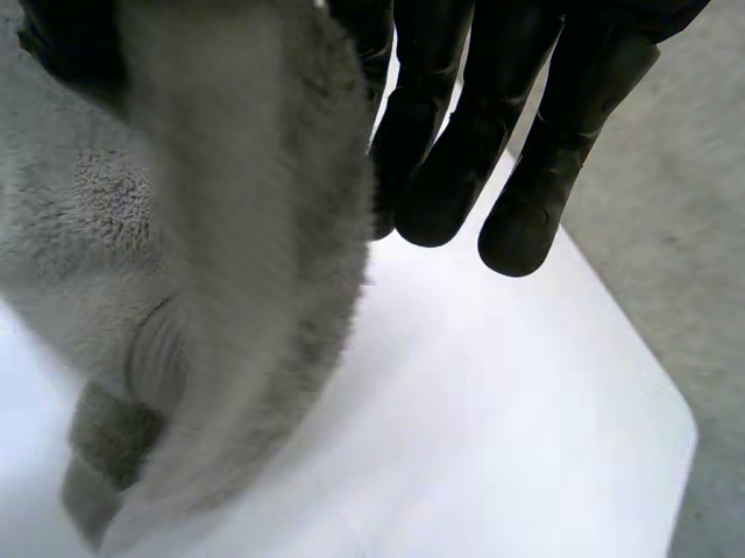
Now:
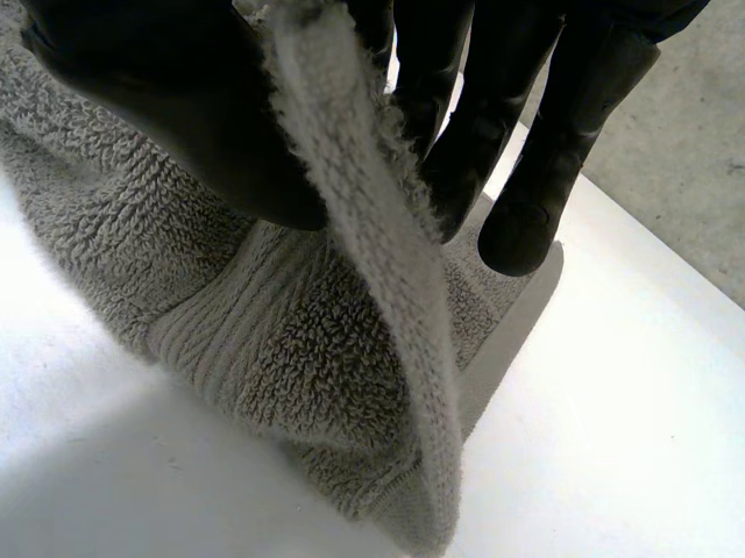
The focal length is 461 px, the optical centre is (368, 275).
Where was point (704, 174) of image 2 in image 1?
[646, 238]
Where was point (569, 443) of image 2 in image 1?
[415, 426]
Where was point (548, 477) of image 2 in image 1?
[390, 442]
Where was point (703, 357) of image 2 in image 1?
[571, 388]
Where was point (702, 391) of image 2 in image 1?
[550, 412]
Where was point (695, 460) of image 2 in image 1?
[511, 455]
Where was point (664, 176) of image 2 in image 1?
[616, 231]
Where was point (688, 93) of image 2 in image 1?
[648, 168]
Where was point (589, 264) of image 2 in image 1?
[505, 302]
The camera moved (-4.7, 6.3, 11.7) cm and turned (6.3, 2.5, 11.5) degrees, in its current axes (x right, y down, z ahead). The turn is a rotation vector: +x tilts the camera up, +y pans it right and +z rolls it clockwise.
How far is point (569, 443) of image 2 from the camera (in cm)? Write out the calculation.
Same point in image 1: (415, 426)
Lens distortion: small
Without the rotation = (415, 426) rotated by (-6.3, -2.5, -11.5) degrees = (432, 472)
Disparity in x = 432 − 569 = -137 px
Pixels from centre = 432 − 368 = 64 px
Depth = (focal length × move right − pixels from centre × move ahead) ÷ disparity = (461 × (-4.7) − 64 × 11.7) ÷ (-137) = (-2166.7 − 748.8) ÷ (-137) = -2915.5 ÷ (-137) = 21.3 cm
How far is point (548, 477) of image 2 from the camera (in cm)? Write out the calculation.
Same point in image 1: (390, 442)
Lens distortion: small
Without the rotation = (390, 442) rotated by (-6.3, -2.5, -11.5) degrees = (410, 495)
Disparity in x = 410 − 548 = -138 px
Pixels from centre = 410 − 368 = 42 px
Depth = (focal length × move right − pixels from centre × move ahead) ÷ disparity = (461 × (-4.7) − 42 × 11.7) ÷ (-138) = (-2166.7 − 491.4) ÷ (-138) = -2658.1 ÷ (-138) = 19.3 cm
